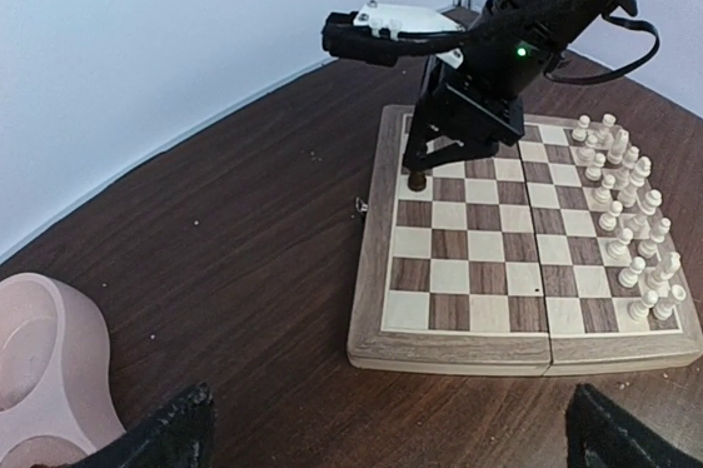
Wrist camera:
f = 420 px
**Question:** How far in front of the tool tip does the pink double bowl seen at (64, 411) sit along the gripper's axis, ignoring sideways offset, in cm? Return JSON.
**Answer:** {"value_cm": 5.8}

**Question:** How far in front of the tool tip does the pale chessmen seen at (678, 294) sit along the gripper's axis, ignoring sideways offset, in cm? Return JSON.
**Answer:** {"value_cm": 16.7}

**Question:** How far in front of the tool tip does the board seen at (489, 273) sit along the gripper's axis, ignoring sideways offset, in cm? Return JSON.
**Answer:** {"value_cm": 20.0}

